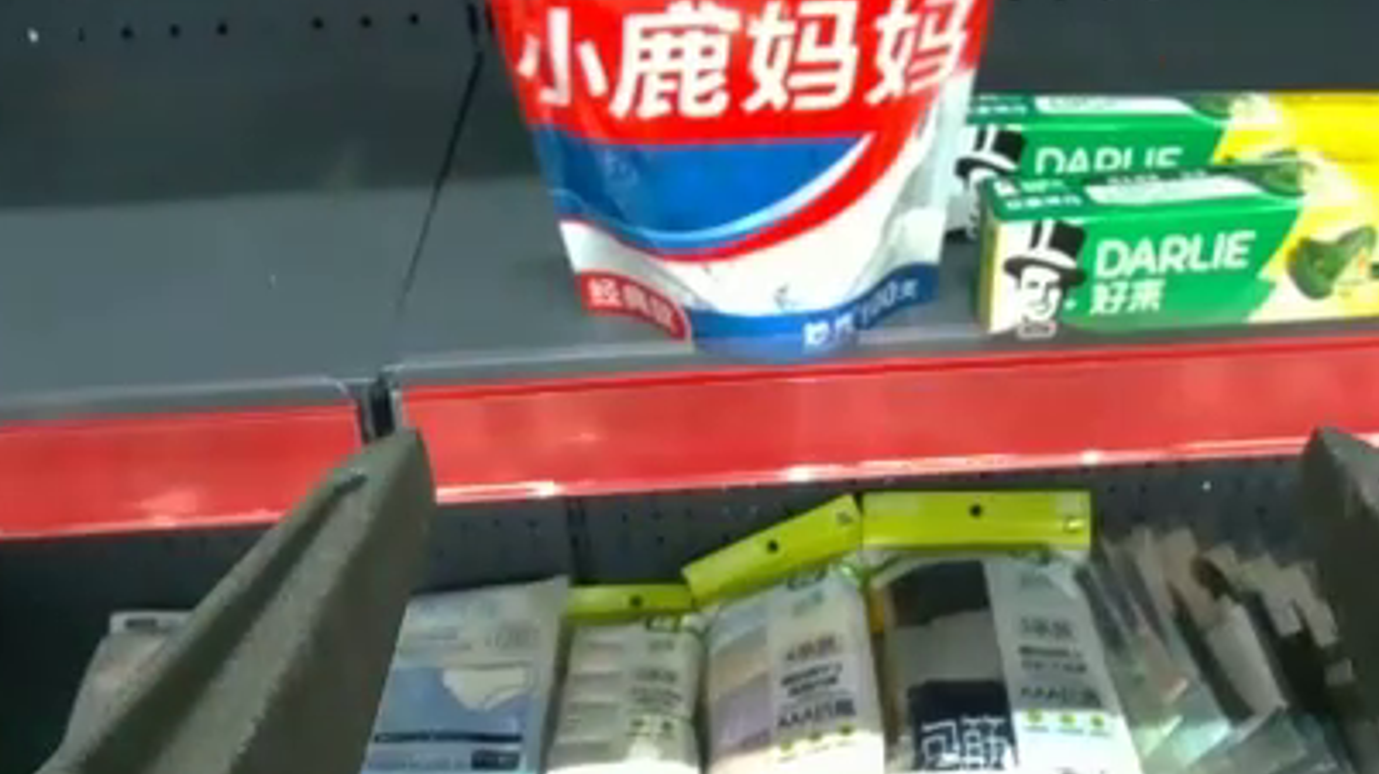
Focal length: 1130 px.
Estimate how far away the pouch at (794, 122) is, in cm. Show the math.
True size: about 13.2 cm
Edges: (527, 122), (964, 122)
Size in the image = 964 - 527 = 437 px
Depth = focal length * true size / size in the image = 1130 * 13.2 / 437 = 34.1 cm
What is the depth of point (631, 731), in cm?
73.8
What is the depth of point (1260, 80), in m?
0.552
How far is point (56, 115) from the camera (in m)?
0.554
